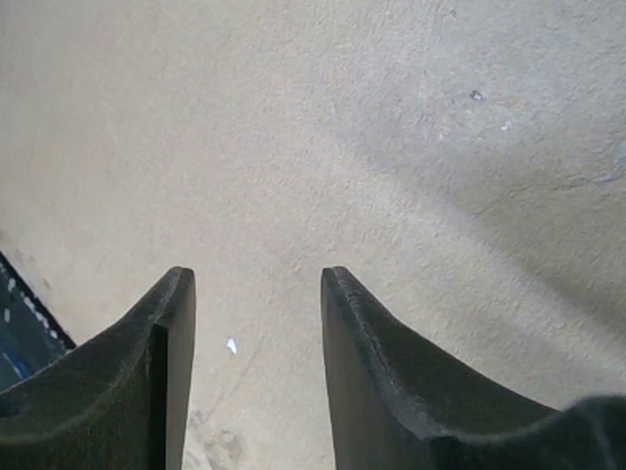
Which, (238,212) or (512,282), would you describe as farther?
(238,212)

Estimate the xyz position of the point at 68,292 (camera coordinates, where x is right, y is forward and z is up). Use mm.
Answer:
(-128, 347, -30)

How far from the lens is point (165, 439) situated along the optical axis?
9.6 centimetres

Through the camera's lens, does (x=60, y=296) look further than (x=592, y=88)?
Yes

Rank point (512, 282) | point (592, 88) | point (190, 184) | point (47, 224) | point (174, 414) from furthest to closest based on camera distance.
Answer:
point (47, 224), point (190, 184), point (512, 282), point (592, 88), point (174, 414)

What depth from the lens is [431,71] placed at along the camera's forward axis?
0.16 metres

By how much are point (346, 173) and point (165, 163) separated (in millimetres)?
89

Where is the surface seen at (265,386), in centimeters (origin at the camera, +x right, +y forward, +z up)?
(-1.8, 24.4, -5.4)

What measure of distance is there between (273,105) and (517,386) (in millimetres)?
101

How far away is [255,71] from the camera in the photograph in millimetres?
201

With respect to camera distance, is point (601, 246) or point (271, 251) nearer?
point (601, 246)

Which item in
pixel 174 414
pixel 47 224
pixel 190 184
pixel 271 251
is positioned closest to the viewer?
pixel 174 414

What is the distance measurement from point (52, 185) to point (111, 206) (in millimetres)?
58

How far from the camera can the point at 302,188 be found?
201mm

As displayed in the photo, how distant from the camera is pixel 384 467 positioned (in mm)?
73

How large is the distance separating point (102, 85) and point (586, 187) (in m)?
0.19

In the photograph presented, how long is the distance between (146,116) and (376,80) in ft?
0.36

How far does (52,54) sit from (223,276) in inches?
5.24

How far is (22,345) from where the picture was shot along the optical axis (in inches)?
16.15

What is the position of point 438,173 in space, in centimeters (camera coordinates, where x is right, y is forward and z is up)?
(3.0, 16.7, 1.5)

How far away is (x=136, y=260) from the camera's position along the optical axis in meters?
0.29

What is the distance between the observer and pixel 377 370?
88 millimetres

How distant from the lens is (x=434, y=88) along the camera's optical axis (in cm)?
16.1
